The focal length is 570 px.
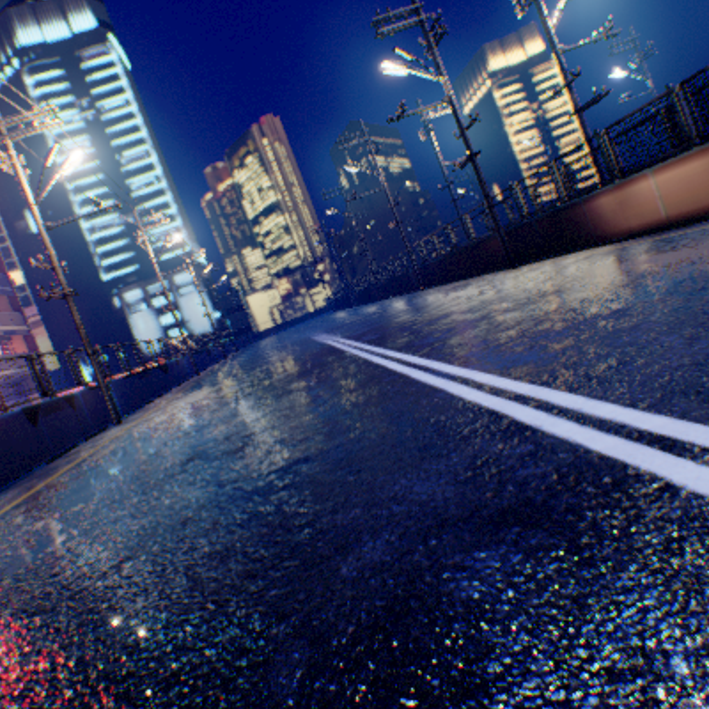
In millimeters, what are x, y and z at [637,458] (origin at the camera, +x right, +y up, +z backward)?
(1157, -416, -2373)

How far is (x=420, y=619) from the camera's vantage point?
6.11ft

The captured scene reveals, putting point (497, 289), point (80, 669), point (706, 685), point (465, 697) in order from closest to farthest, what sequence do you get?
point (706, 685) → point (465, 697) → point (80, 669) → point (497, 289)

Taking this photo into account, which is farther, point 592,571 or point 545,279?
point 545,279

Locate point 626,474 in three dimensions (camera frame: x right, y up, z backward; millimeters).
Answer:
(1067, -461, -2277)

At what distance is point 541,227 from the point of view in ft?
55.7

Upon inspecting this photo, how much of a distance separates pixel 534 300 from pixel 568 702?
7836 millimetres

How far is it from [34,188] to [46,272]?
38.9ft

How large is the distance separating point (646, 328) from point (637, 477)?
256 cm

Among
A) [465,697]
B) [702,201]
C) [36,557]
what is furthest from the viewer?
[702,201]

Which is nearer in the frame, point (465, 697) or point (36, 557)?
point (465, 697)

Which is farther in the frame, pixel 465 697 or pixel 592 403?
pixel 592 403

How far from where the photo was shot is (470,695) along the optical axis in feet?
4.85

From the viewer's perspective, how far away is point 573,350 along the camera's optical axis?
15.1 ft

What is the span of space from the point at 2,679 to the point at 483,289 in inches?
537

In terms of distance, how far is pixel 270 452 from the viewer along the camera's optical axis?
5117 millimetres

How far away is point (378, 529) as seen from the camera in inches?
105

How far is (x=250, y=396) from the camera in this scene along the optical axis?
1056 cm

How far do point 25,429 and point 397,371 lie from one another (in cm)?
949

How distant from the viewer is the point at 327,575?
2403 millimetres

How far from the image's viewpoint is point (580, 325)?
18.0 ft

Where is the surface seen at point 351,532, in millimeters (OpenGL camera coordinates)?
(-13, -826, -2730)

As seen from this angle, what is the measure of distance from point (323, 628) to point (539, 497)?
3.26 ft
